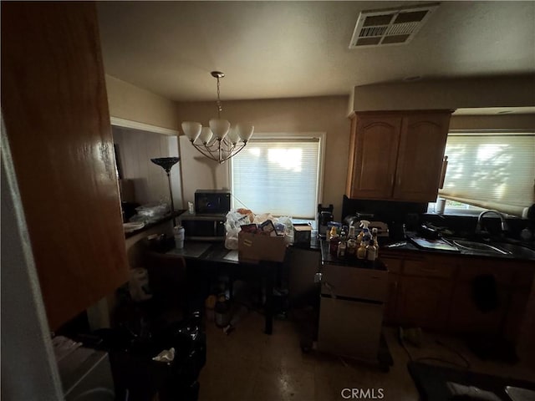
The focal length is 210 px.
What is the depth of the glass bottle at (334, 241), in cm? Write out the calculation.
Edges: (335, 226), (332, 256)
Actual size ≈ 26.1 cm
Apparent size = √((335 − 332)² + (256 − 226)²) = 30 px
Distance = focal length × actual size / apparent size = 210 × 26.1 / 30 = 182.7 cm
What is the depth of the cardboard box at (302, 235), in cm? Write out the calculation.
Edges: (302, 223), (302, 246)
Actual size ≈ 23.8 cm
Apparent size = 246 − 223 = 23 px
Distance = focal length × actual size / apparent size = 210 × 23.8 / 23 = 217.3 cm
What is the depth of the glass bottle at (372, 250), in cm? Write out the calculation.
Edges: (371, 238), (371, 261)
Actual size ≈ 18.7 cm
Apparent size = 261 − 238 = 23 px
Distance = focal length × actual size / apparent size = 210 × 18.7 / 23 = 170.7 cm
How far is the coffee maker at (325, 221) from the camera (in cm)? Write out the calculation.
Edges: (323, 205), (323, 236)
Actual size ≈ 35.2 cm
Apparent size = 236 − 205 = 31 px
Distance = focal length × actual size / apparent size = 210 × 35.2 / 31 = 238.5 cm
